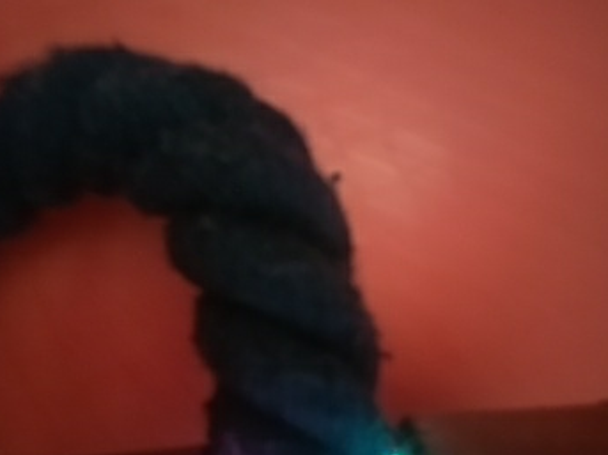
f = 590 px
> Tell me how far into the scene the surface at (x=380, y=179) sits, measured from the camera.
~10.3 cm
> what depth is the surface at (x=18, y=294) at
~9.8 cm
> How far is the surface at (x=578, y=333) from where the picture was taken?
~10.5 cm
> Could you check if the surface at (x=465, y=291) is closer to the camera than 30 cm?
Yes
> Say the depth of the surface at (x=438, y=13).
~10.5 cm
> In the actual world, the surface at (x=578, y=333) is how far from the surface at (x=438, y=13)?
~6.3 cm
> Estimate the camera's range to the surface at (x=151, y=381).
~9.9 cm
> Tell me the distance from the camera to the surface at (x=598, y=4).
~10.8 cm
